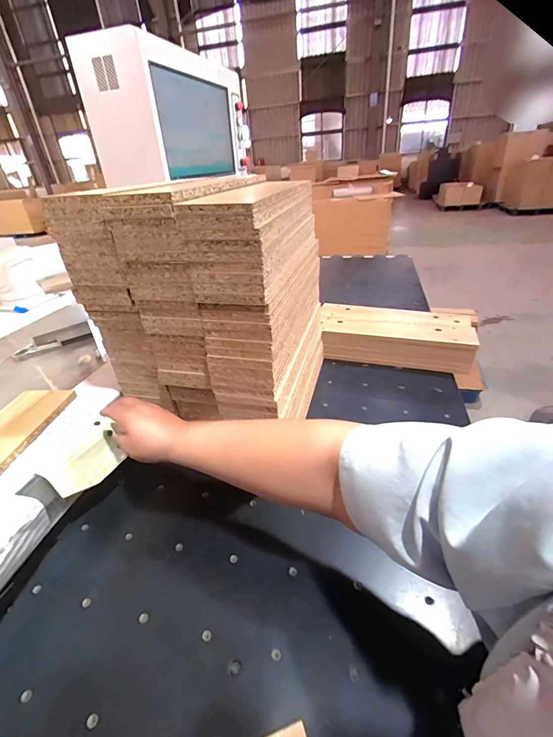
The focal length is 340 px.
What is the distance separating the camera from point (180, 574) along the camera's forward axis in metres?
0.417

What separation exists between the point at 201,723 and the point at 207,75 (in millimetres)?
1537

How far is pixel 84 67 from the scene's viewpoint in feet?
2.850

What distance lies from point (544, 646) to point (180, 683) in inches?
12.48

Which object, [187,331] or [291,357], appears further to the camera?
[291,357]

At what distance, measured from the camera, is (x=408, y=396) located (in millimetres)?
681

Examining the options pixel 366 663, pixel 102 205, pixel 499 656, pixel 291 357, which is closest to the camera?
pixel 499 656

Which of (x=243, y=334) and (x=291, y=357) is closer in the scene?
(x=243, y=334)

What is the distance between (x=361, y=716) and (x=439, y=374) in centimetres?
60.2

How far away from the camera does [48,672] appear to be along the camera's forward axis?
0.341m

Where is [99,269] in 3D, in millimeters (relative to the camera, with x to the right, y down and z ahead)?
(-227, -127, 438)

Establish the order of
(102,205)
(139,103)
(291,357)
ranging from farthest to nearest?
(139,103)
(291,357)
(102,205)

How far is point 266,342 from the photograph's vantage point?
427 mm

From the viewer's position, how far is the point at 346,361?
809 mm

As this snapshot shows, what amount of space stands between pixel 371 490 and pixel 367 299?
0.987 metres

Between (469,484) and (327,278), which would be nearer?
(469,484)

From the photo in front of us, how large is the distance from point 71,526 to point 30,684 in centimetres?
17.7

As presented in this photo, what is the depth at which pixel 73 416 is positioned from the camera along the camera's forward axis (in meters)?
0.522

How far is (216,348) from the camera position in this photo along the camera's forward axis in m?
0.451

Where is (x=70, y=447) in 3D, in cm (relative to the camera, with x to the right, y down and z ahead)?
(-28.4, 10.9, 47.1)

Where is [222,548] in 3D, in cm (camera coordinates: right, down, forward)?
(-7.0, 23.2, 43.9)

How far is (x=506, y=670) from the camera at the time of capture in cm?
20.2

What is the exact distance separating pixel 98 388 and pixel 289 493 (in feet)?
1.341
